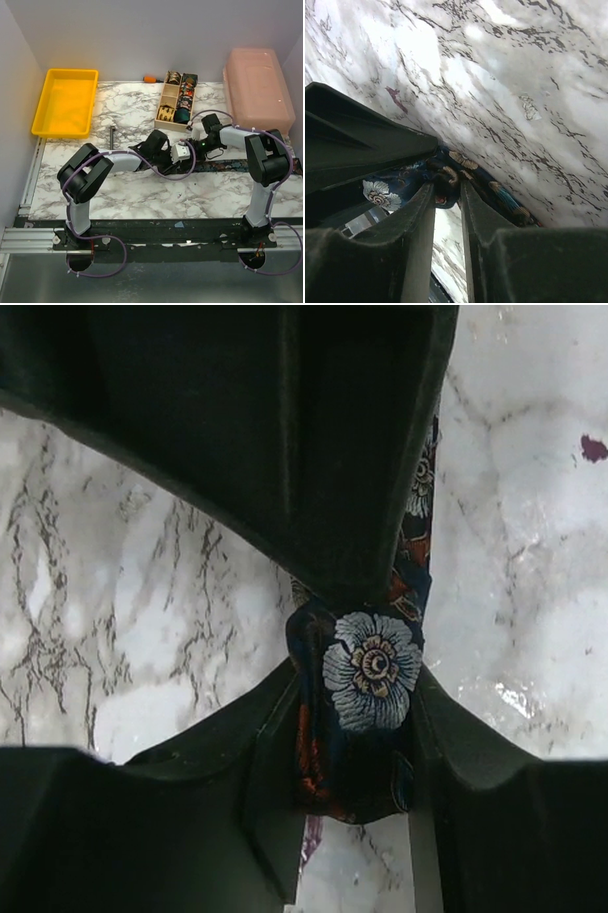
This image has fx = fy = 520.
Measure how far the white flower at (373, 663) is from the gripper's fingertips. Approximately 4.3cm.
